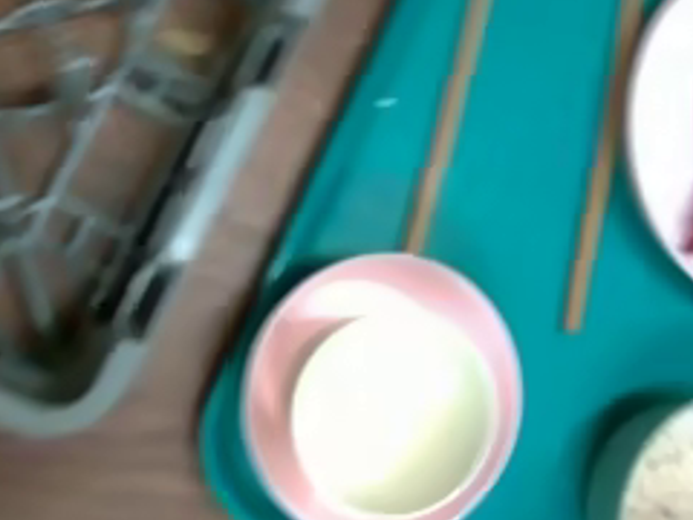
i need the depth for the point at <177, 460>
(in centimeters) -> 41.1 centimeters
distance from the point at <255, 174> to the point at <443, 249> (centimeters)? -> 9.6 centimeters
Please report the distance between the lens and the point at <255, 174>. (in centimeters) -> 42.1 centimeters
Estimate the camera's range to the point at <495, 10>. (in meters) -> 0.454 meters
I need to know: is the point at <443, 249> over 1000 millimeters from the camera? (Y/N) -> N
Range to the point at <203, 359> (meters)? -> 0.414 meters
